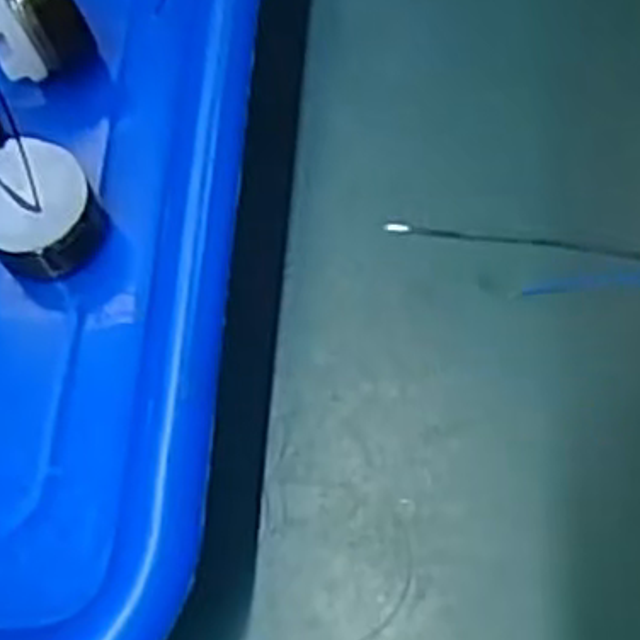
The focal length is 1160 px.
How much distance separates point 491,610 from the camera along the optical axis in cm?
18.6

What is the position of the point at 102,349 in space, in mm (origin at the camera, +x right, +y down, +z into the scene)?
(-39, 5, 212)

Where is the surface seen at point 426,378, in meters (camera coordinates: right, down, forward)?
(0.019, 0.010, 0.205)

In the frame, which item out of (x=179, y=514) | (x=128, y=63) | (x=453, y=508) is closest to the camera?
(x=179, y=514)

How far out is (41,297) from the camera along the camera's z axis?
21.9 centimetres

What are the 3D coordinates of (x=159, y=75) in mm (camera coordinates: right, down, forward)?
(-31, -47, 229)

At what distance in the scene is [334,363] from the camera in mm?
209

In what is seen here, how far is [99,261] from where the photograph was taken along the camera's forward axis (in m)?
0.22

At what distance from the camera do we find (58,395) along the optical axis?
21.2 cm

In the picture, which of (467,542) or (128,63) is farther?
(128,63)

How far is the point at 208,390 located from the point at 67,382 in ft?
0.14

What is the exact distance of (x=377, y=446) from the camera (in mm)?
201

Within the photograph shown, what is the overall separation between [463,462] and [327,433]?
0.03m

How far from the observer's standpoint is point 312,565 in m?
0.19

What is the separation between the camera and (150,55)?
0.23m

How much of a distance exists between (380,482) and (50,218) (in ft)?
0.24

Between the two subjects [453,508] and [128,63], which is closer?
[453,508]

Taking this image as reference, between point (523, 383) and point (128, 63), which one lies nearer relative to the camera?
point (523, 383)

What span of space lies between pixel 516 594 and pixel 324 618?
3.2 centimetres

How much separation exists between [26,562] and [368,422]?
0.06m

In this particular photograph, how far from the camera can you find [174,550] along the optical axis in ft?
0.56

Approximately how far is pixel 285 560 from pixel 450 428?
36mm

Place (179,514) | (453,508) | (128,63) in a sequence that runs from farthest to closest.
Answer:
(128,63)
(453,508)
(179,514)
